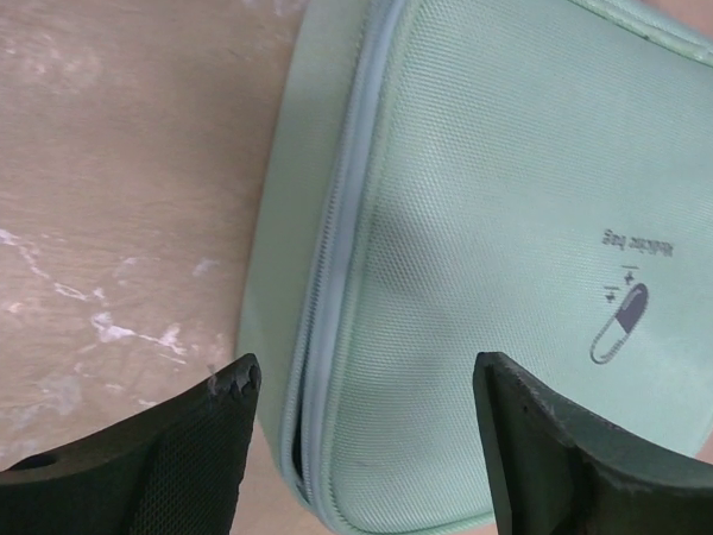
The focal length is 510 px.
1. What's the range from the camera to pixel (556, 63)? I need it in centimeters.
17.0
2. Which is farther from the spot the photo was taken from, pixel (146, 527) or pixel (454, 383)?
pixel (454, 383)
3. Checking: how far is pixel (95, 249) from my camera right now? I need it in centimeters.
22.3
